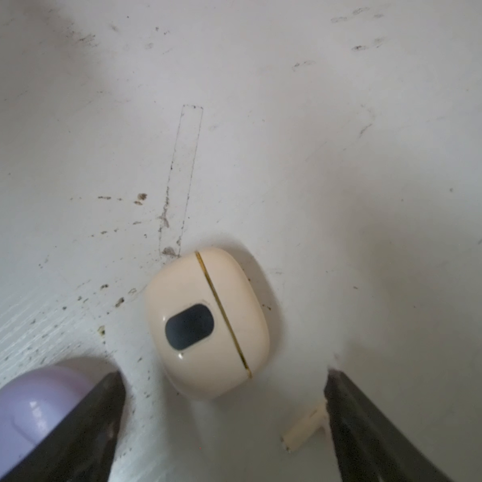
Query: What would you say the width of the cream charging case located at (207, 325) is? In m, please. Roughly is fine. Leave out the unit.
Result: 0.04
Query: Tell me the distance from the camera to the cream charging case located at (207, 325). In m, please. Roughly is fine. Leave out the unit.
Result: 0.10
